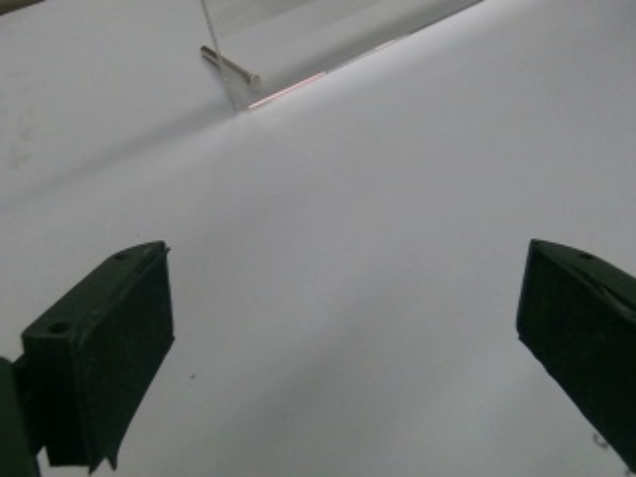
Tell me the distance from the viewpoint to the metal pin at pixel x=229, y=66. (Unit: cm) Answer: 27.0
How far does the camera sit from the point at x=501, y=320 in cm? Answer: 16.8
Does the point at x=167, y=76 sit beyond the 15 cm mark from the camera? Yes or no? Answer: yes
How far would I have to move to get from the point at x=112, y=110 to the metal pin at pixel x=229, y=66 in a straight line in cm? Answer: 7.7
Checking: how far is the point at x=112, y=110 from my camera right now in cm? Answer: 25.0
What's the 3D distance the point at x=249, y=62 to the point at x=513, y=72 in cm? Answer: 16.1
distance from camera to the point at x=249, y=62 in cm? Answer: 27.4
